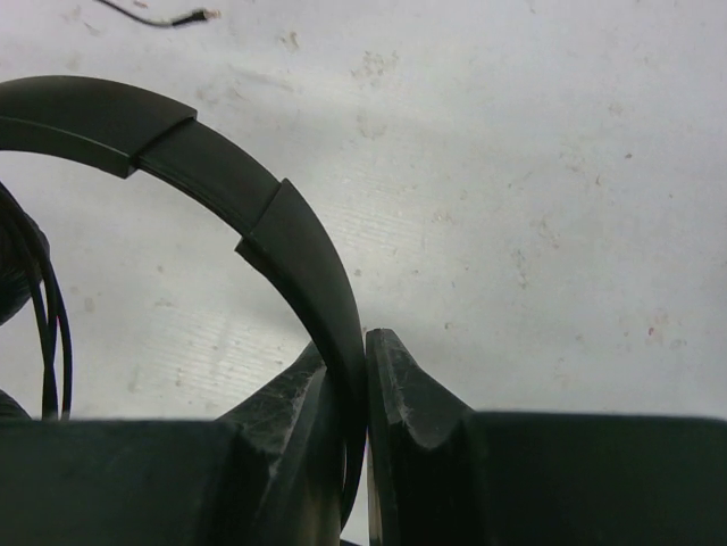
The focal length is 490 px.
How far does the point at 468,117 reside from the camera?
37.2 centimetres

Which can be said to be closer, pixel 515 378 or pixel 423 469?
pixel 423 469

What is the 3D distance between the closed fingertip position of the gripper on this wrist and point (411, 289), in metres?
0.225

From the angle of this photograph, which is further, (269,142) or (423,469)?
(269,142)

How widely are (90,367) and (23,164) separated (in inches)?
6.69

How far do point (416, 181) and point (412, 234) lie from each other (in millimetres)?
41

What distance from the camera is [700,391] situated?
358 millimetres

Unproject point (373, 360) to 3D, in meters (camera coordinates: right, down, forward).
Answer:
(0.002, 0.019, 0.110)

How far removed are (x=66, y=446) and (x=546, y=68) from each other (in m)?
0.408

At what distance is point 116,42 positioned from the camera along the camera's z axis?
1.269 feet

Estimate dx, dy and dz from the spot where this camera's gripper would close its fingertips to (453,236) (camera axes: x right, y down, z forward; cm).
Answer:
(7.0, -4.6, 22.1)

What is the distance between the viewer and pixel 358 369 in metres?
0.104

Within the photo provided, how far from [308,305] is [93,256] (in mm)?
355

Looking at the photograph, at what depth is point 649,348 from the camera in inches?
14.19

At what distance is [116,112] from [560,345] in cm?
34.6

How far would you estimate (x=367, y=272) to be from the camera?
0.373 m

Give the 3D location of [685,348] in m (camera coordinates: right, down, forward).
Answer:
(0.238, 0.056, 0.359)

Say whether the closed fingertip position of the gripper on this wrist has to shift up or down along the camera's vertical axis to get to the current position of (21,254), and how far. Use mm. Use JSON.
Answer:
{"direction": "up", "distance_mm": 23}

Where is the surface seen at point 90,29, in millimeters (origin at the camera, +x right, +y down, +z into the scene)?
(-217, -194, 388)

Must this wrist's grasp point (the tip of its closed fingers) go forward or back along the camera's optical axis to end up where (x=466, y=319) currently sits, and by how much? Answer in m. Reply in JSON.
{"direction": "forward", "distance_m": 0.219}

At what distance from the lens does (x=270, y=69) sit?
38.0cm

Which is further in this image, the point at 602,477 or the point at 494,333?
the point at 494,333

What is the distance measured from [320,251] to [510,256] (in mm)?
291

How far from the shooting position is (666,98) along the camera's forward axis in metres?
0.365

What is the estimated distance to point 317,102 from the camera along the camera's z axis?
37.8 cm
